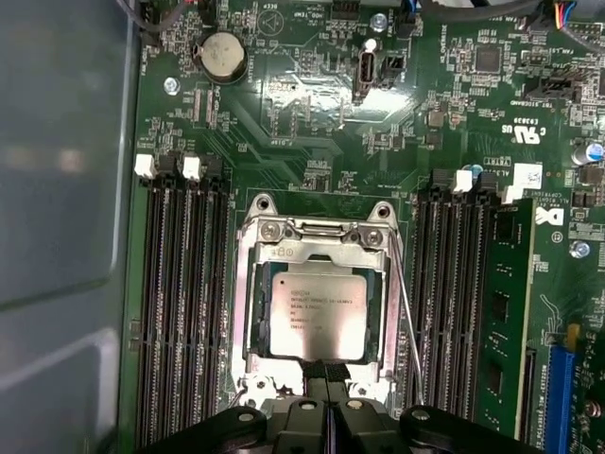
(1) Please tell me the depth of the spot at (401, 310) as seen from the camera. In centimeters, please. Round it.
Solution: About 17 centimetres
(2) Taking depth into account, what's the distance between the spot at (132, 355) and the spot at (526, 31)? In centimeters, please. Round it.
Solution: About 24 centimetres
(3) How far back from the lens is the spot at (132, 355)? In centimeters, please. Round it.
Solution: About 17 centimetres
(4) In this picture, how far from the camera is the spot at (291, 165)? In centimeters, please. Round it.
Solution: About 17 centimetres
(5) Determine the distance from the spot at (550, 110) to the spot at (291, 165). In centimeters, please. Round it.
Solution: About 12 centimetres
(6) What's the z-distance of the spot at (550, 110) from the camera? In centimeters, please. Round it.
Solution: About 17 centimetres
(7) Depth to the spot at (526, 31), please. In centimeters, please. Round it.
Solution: About 17 centimetres
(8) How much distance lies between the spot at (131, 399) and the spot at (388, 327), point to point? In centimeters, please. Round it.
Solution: About 13 centimetres
